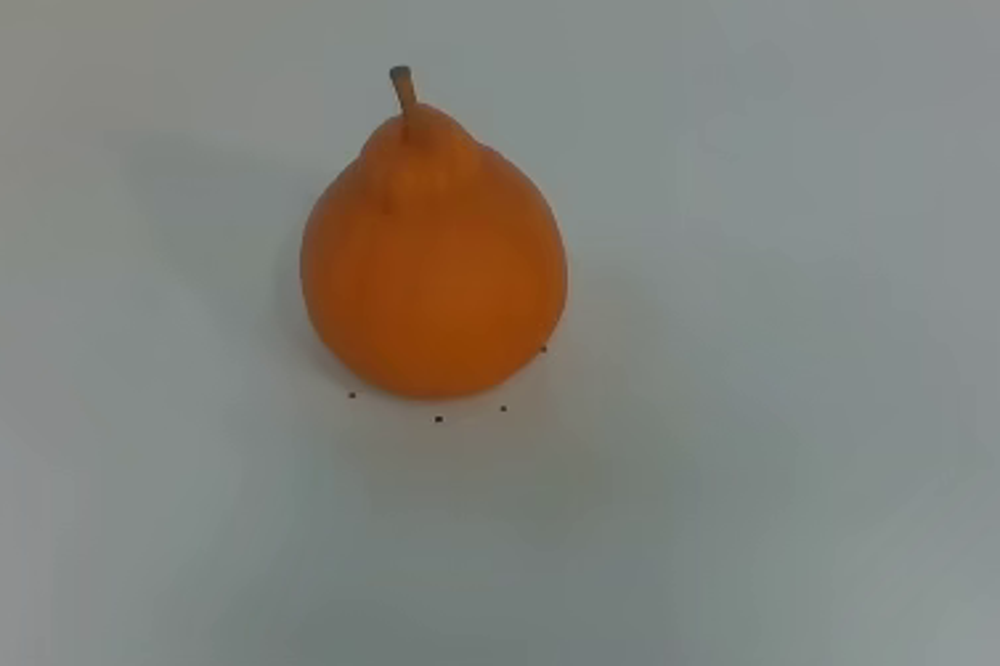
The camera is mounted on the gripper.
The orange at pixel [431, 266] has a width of 75mm.
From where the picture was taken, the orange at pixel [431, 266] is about 420mm away.
